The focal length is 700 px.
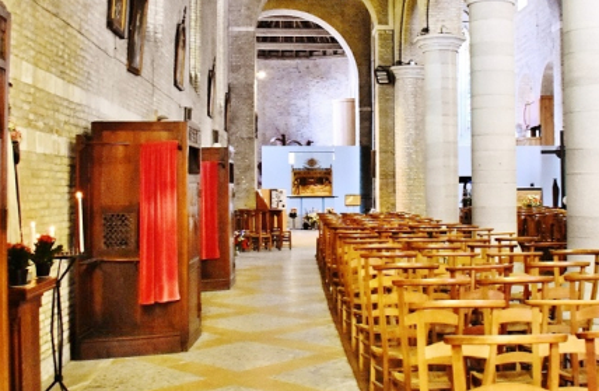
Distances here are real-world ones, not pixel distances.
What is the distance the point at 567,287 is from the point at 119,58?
17.7 feet

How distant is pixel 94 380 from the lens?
5293 millimetres

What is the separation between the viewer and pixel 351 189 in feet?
75.1

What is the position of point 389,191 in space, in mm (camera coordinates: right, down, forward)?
(2599, -122, 20127)

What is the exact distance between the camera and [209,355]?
235 inches

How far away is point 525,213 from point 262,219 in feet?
20.3

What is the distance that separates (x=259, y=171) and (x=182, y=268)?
17.3 meters

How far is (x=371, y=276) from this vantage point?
5214 millimetres

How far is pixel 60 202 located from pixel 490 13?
23.3 ft

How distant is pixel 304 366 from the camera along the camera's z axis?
5.46m

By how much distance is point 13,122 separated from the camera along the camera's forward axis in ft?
15.9

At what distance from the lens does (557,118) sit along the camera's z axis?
67.5 feet

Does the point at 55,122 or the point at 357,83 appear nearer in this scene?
the point at 55,122

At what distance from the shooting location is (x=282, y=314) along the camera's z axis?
25.4 ft

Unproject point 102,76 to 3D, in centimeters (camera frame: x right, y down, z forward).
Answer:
(-191, -117, 706)

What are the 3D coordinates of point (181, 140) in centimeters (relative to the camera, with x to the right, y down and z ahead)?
(-100, -47, 610)

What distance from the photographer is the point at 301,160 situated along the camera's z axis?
22.9m

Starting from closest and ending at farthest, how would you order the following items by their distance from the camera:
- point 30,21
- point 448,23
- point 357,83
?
point 30,21 → point 448,23 → point 357,83

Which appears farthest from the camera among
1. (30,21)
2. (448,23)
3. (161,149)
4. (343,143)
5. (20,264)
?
(343,143)

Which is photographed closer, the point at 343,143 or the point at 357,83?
the point at 357,83

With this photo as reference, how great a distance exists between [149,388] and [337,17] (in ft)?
62.1

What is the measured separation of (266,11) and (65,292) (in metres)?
17.8

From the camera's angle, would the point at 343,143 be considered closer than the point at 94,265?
No
